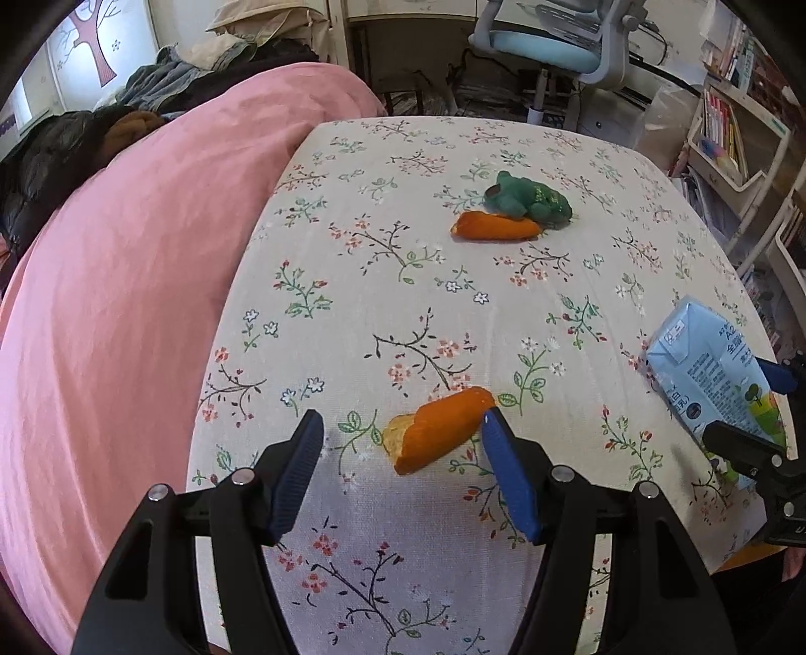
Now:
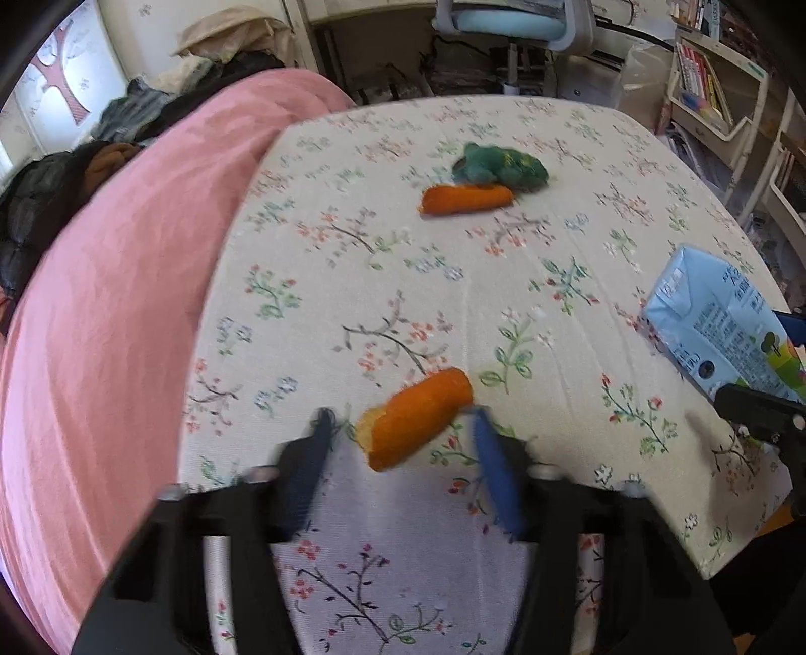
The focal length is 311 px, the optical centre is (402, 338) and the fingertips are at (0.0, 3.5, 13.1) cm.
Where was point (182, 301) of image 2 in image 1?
[205, 285]
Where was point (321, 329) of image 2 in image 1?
[350, 334]
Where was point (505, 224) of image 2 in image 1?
[529, 257]
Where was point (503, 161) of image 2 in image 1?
[534, 196]
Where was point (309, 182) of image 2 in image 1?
[342, 184]
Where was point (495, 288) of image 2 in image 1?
[517, 316]
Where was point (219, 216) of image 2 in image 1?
[249, 205]
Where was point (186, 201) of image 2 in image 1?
[215, 183]
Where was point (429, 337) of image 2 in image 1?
[455, 355]
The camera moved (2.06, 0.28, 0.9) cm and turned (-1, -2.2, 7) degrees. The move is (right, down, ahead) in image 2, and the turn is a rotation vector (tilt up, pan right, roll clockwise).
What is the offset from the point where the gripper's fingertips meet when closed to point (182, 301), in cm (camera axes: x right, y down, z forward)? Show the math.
In image 1: (205, 285)
Lens distortion: too large to triangulate
Depth ≈ 17.0 cm
Right of the camera ≈ -14.9 cm
Down from the camera ≈ -2.5 cm
Offset = (right, down, depth) − fingertips = (-14.9, -2.5, 17.0) − (0.0, 3.5, 13.1) = (-14.9, -6.0, 3.9) cm
Between the fingers? no
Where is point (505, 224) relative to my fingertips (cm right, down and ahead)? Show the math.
In image 1: (529, 257)
Lens distortion: too large to triangulate
Depth ≈ 17.7 cm
Right of the camera ≈ 6.4 cm
Down from the camera ≈ -7.1 cm
Offset = (right, down, depth) − fingertips = (6.4, -7.1, 17.7) − (0.0, 3.5, 13.1) = (6.4, -10.6, 4.6) cm
Between the fingers? no
